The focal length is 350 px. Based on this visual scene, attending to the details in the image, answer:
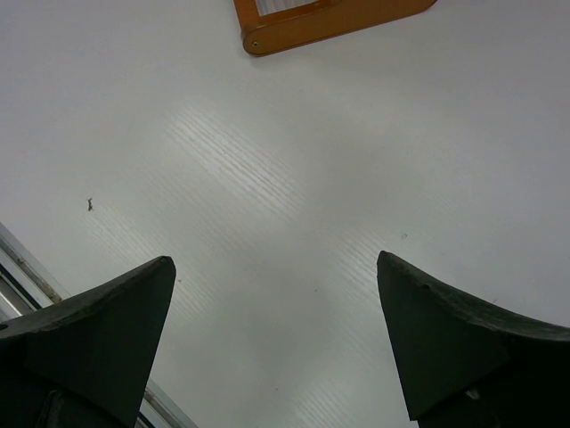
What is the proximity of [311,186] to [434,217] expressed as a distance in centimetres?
11.1

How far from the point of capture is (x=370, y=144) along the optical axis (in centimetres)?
32.2

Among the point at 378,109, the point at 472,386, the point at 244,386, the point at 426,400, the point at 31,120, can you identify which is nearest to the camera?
the point at 472,386

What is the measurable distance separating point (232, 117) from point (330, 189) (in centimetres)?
11.7

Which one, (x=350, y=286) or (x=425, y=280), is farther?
(x=350, y=286)

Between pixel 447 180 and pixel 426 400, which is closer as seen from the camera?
pixel 426 400

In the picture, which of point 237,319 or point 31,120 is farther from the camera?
point 31,120

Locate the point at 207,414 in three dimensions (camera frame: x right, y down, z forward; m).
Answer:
(-0.067, 0.166, 0.294)

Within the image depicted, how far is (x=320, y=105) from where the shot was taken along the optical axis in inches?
13.06

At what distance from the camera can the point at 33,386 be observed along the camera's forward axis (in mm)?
67

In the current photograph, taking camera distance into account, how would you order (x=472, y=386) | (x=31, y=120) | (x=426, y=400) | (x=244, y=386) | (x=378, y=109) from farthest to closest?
(x=31, y=120) > (x=378, y=109) > (x=244, y=386) > (x=426, y=400) > (x=472, y=386)

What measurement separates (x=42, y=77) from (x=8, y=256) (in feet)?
0.603

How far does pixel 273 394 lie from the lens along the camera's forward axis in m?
0.292

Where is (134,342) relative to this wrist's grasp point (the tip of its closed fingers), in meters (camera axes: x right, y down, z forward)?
(-0.043, 0.020, -0.040)

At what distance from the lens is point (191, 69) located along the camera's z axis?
0.348 metres

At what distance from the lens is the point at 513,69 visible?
0.324 metres

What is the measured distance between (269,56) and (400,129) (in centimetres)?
14.5

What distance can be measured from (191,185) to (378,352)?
0.221m

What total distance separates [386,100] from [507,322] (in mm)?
289

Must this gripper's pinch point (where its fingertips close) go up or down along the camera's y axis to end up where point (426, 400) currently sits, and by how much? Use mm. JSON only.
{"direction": "down", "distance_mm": 32}

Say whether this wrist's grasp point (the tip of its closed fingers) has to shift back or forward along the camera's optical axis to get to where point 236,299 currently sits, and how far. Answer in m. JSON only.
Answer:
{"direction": "forward", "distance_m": 0.158}

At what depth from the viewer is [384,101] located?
32.8 cm

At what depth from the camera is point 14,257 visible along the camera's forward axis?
0.329 metres

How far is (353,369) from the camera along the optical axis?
0.955 ft

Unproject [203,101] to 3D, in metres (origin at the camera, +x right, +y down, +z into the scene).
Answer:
(-0.081, -0.112, 0.341)

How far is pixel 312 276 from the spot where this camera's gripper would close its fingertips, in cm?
16.3

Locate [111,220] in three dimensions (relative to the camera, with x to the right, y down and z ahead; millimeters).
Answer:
(-164, 4, 327)
